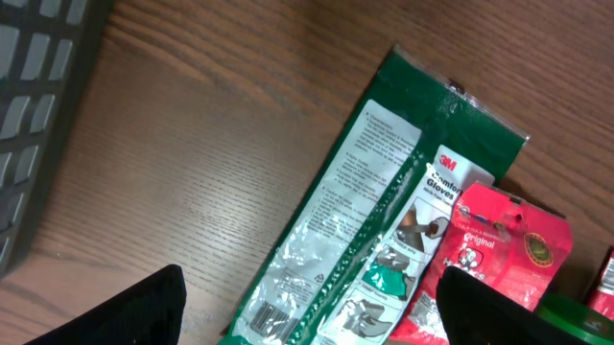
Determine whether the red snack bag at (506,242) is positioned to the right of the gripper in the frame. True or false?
True.
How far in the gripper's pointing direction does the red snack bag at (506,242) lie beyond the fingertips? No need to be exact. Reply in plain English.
0.13 metres along the approach axis.
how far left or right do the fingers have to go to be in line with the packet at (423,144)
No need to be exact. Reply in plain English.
Best guess: 0.09 metres right.
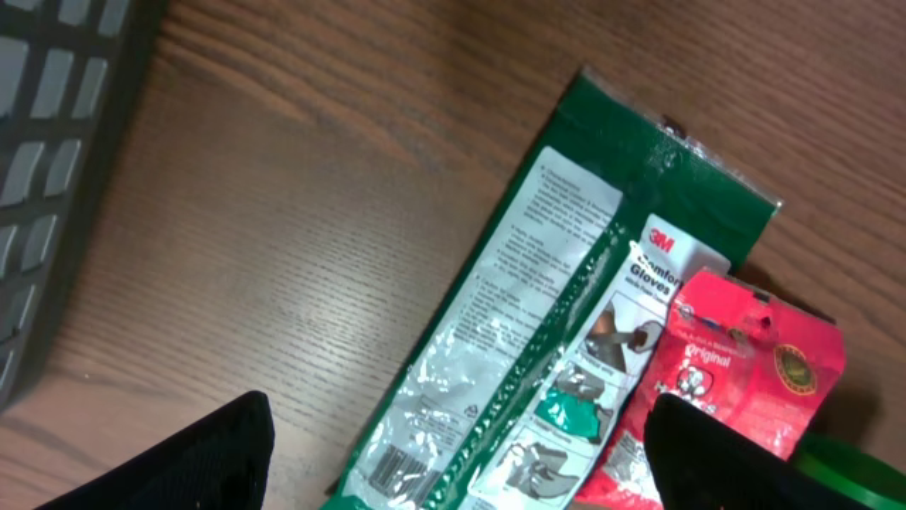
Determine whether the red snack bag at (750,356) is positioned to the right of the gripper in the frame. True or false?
True.
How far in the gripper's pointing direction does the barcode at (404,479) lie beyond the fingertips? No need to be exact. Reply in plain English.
0.12 metres along the approach axis.
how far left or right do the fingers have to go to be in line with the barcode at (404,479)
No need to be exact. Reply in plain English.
Best guess: 0.03 metres left.
